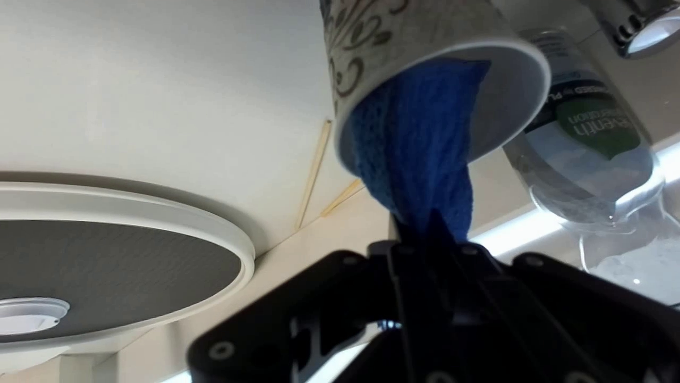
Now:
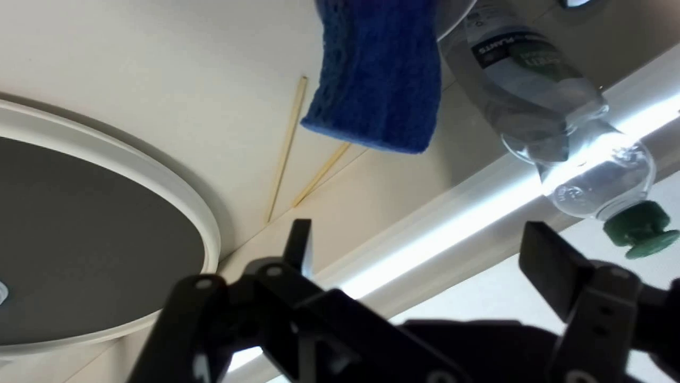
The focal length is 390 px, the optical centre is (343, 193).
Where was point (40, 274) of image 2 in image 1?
[94, 292]
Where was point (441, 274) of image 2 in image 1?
hidden
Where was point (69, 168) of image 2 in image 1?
[106, 226]
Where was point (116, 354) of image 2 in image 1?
[171, 334]
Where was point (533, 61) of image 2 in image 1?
[583, 128]
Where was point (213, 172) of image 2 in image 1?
[241, 200]
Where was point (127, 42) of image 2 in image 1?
[144, 118]
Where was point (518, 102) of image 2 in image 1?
[563, 183]
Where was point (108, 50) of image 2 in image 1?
[125, 127]
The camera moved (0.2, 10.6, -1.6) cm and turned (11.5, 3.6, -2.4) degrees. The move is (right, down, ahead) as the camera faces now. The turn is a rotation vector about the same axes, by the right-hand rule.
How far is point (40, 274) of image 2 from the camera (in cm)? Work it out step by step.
Same point in image 1: (94, 292)
Lens distortion: small
With the camera's turn undone = (94, 292) rotated by (-11.5, -3.6, 2.4) degrees = (31, 375)
Parallax in y = 375 - 274 = 101 px
Pixels from centre = 375 - 193 = 182 px
Depth = (focal length × move down - pixels from centre × move ahead) / parallax = (390 × 10.6 - 182 × (-1.6)) / 101 = (4134 - (-291.2)) / 101 = 4425.2 / 101 = 43.8 cm
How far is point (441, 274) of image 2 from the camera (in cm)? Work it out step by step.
Same point in image 1: hidden, so can't triangulate
Estimated depth ≈ 41.9 cm
